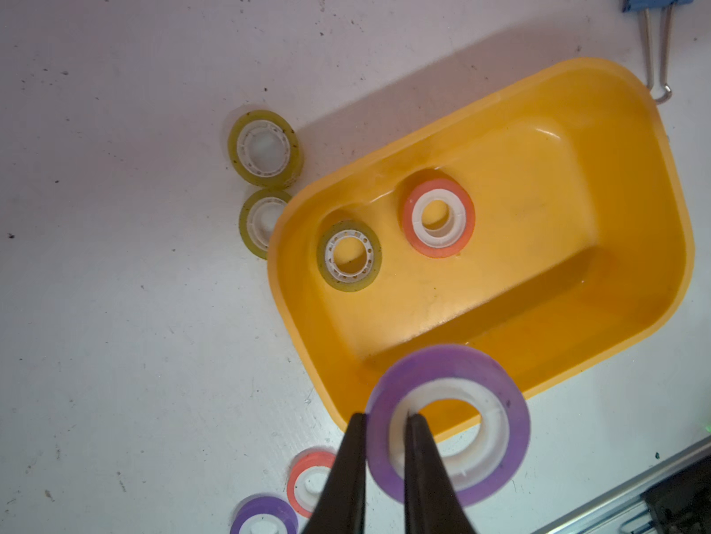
**Question:** So how far is the orange roll @ (438, 248) from the yellow storage box @ (555, 295)? Measure in cm. Answer in JSON.
**Answer:** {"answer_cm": 11.1}

**Question:** If I'm looking through this camera, how far away is the purple roll @ (445, 365)? Measure in cm. Answer in JSON.
**Answer:** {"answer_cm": 8.8}

**Question:** How far is the yellow storage box @ (555, 295) from where the picture was taken? Measure in cm. Answer in JSON.
**Answer:** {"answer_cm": 23.2}

**Question:** From this vantage point, how far off is the orange roll @ (438, 248)? Measure in cm. Answer in JSON.
**Answer:** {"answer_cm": 21.3}

**Question:** Who is nearer to the camera, the spot at pixel (661, 290) or the spot at pixel (166, 172)? Answer in JSON.
**Answer:** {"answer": "spot at pixel (661, 290)"}

